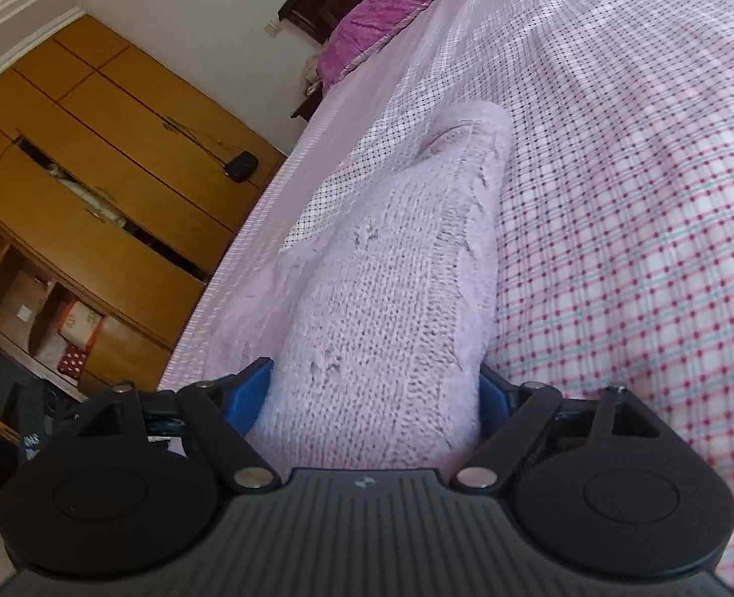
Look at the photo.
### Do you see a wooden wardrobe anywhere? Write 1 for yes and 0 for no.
1

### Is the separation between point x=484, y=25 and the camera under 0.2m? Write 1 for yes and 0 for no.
0

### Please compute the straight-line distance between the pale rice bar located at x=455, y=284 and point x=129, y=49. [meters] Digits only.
Not visible

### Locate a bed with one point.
x=645, y=212

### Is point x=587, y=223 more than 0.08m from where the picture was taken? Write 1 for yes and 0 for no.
1

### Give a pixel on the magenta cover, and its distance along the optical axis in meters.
x=377, y=5, 1.10m

